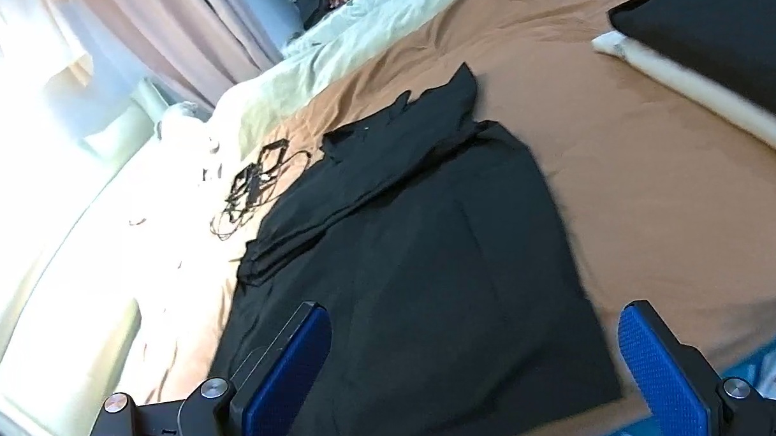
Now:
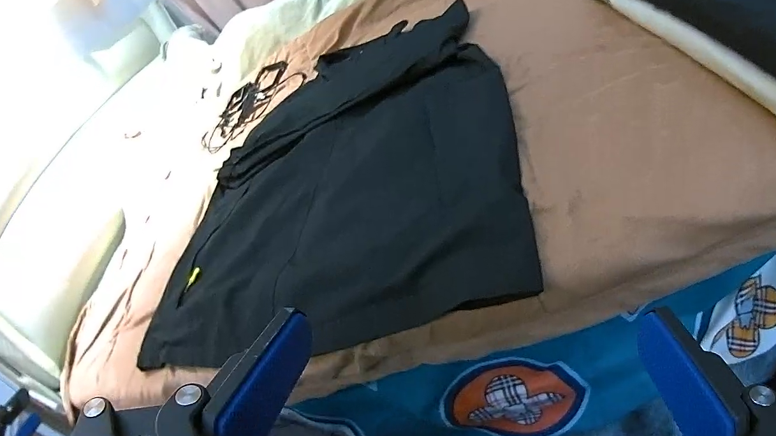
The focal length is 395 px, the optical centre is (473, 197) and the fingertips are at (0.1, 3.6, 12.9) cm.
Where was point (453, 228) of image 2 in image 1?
[524, 347]
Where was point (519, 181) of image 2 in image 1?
[579, 284]
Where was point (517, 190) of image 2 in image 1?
[580, 295]
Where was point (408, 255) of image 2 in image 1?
[480, 377]
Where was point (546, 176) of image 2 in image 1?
[605, 274]
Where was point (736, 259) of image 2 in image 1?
out of view
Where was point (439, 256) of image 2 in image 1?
[514, 377]
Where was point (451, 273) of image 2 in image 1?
[528, 393]
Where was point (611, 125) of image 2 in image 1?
[660, 208]
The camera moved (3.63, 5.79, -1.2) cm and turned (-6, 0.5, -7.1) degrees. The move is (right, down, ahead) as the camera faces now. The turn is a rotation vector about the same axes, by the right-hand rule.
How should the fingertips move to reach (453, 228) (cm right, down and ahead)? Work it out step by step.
Same point in image 1: (524, 347)
Lens distortion: too large to triangulate
Estimated depth ≈ 28.5 cm
Right of the camera = (x − centre x) × depth / focal length = (453 − 473) × 28.5 / 395 = -1.4 cm
Down from the camera = (y − centre y) × depth / focal length = (228 − 197) × 28.5 / 395 = 2.2 cm
From the fingertips = (right, down, depth) − fingertips = (-1.4, 2.2, 28.5) − (0.1, 3.6, 12.9) = (-1.5, -1.4, 15.6) cm
Would closing now pinch that exact spot? no
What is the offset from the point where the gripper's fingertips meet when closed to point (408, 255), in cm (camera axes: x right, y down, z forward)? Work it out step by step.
Same point in image 1: (480, 377)
Lens distortion: too large to triangulate
Estimated depth ≈ 28.8 cm
Right of the camera = (x − centre x) × depth / focal length = (408 − 473) × 28.8 / 395 = -4.7 cm
Down from the camera = (y − centre y) × depth / focal length = (255 − 197) × 28.8 / 395 = 4.2 cm
From the fingertips = (right, down, depth) − fingertips = (-4.7, 4.2, 28.8) − (0.1, 3.6, 12.9) = (-4.8, 0.6, 15.9) cm
Would closing now pinch that exact spot? no
